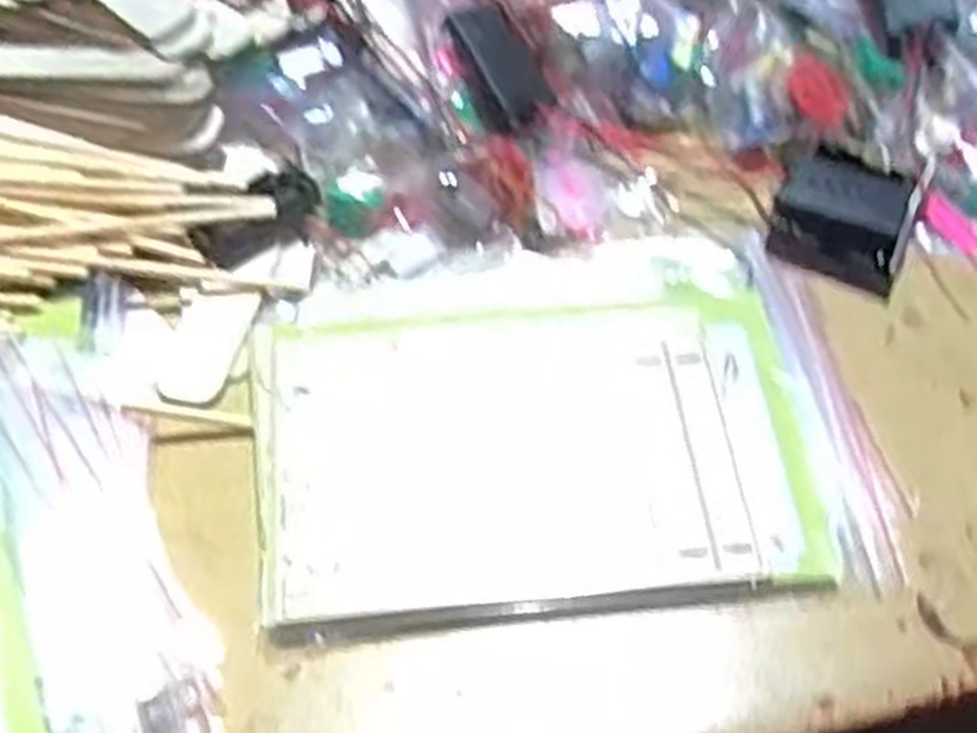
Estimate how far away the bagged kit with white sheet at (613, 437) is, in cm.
42.9
